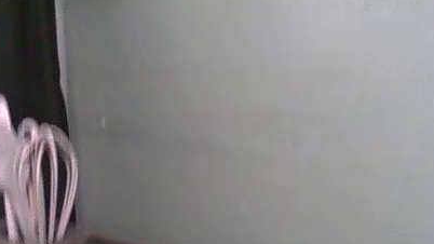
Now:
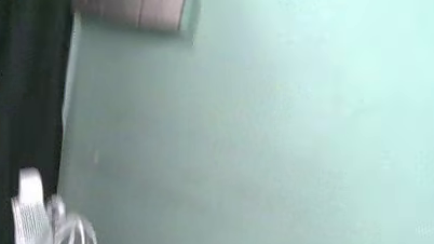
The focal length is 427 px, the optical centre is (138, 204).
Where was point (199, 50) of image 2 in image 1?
out of view
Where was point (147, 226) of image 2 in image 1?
[168, 181]
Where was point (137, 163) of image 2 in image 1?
[146, 117]
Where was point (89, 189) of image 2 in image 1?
[103, 156]
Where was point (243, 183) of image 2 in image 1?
[260, 110]
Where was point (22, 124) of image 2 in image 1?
[21, 103]
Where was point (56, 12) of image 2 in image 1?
out of view
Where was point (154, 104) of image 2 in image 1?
[151, 49]
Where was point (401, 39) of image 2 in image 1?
out of view
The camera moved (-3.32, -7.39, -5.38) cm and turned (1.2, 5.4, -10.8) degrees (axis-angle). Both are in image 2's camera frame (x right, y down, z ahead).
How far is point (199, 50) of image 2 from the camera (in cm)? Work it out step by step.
Match in image 1: out of view, so can't triangulate
Depth by eye ≈ 82.9 cm
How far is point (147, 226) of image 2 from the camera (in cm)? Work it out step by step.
Match in image 1: (168, 181)
Lens distortion: small
Without the rotation = (168, 181) rotated by (-1.2, -5.4, 10.8) degrees = (131, 192)
Disparity in y = 192 − 226 = -34 px
Pixels from centre = 192 − 204 = -12 px
Depth = (focal length × move down − pixels from centre × move ahead) ÷ disparity = (427 × (-7.39) − (-12) × (-5.38)) ÷ (-34) = (-3155.53 − 64.56) ÷ (-34) = -3220.09 ÷ (-34) = 94.7 cm
